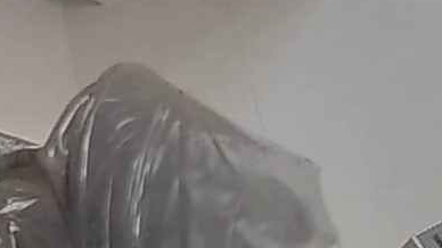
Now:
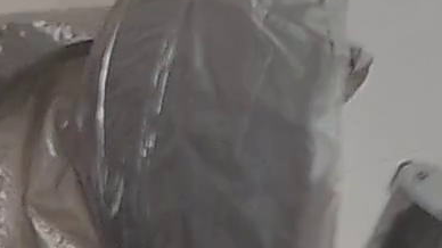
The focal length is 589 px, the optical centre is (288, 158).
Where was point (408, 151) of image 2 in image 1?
[404, 185]
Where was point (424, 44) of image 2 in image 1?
[420, 74]
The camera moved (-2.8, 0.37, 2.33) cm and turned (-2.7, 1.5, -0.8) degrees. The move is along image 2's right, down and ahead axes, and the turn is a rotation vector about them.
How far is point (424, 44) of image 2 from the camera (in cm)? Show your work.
Same point in image 1: (420, 74)
Lens distortion: small
With the camera's turn undone = (420, 74) rotated by (2.7, -1.5, 0.8) degrees = (406, 48)
Disparity in x = 406 - 424 = -18 px
Pixels from centre = 406 - 288 = 118 px
Depth = (focal length * move right - pixels from centre * move ahead) / disparity = (589 * (-2.8) - 118 * 2.33) / (-18) = (-1649.2 - 274.94) / (-18) = -1924.14 / (-18) = 106.9 cm
